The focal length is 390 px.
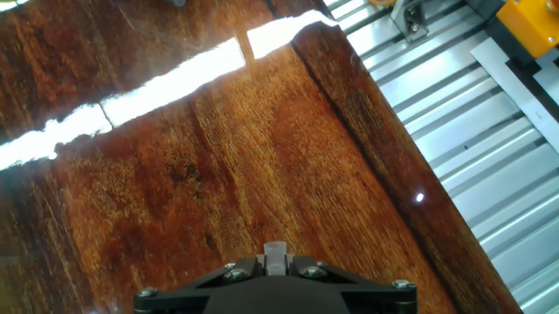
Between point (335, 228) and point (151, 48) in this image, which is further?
point (151, 48)

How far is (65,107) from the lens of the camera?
49.7cm

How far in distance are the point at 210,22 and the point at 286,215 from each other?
269 mm

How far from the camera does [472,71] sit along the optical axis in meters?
0.499

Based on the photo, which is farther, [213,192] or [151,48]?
[151,48]

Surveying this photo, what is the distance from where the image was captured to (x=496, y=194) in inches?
18.37

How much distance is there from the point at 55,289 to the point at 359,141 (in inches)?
15.47

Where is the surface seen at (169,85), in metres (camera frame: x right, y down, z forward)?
(-0.142, -0.085, 0.500)

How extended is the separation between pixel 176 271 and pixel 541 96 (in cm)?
48.8

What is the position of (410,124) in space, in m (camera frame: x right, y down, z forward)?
(0.158, -0.036, 0.486)

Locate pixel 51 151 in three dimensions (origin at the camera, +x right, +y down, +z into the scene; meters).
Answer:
(-0.282, -0.002, 0.485)

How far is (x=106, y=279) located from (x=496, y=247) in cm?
44.7

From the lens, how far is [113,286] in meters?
0.451

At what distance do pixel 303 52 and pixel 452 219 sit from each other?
0.890ft

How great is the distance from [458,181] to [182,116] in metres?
0.343

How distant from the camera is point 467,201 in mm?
465

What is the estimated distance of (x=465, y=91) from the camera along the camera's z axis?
49.4 centimetres

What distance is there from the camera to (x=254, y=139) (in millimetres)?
484

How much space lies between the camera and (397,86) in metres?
0.496

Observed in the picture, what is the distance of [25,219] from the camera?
46.9cm

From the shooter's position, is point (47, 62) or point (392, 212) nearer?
point (392, 212)
